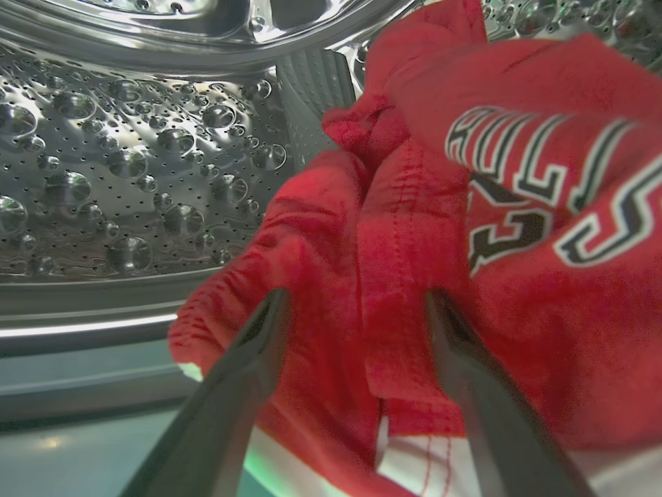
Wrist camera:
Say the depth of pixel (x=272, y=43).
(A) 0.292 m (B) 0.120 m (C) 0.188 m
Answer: A
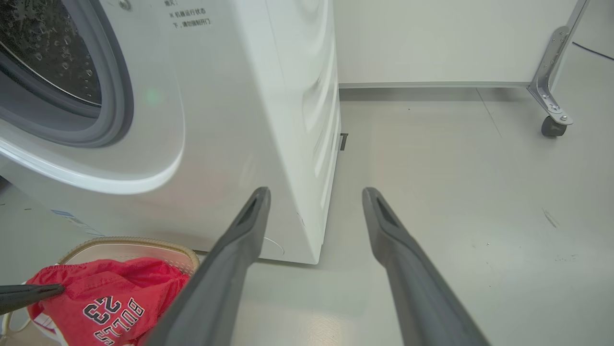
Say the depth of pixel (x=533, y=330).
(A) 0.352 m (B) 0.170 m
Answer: A
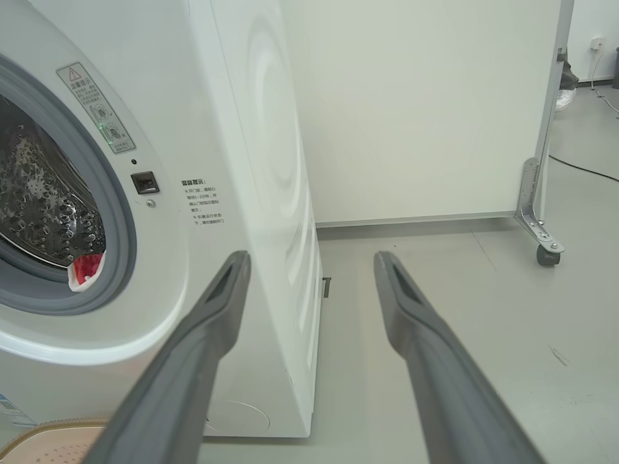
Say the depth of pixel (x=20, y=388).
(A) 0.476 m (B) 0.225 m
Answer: A
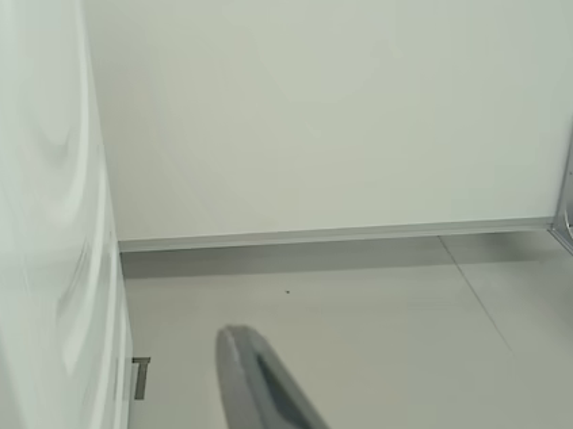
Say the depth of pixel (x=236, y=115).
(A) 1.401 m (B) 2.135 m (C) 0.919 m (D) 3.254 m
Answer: C
